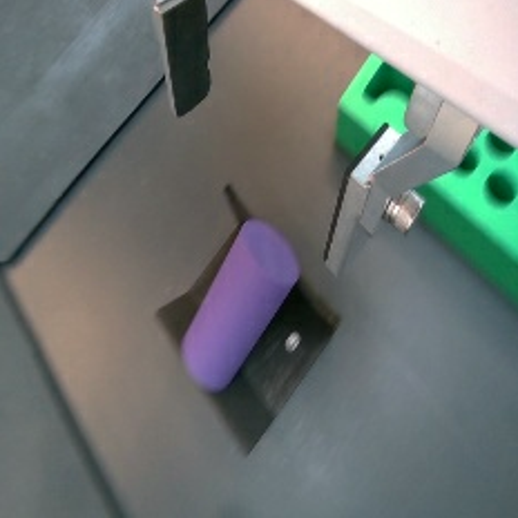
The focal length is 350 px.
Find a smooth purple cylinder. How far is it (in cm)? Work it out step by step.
Pixel: (260, 269)
Edges: (207, 291), (267, 323)
Size in pixels = √((267 − 207)² + (323 − 291)²) = 68 px
Actual size ≈ 4.9 cm
Distance = focal length × actual size ÷ size in pixels = 350 × 4.9 ÷ 68 = 25.2 cm
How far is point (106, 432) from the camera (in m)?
0.333
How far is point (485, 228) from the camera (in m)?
0.268
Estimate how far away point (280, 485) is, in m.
0.296
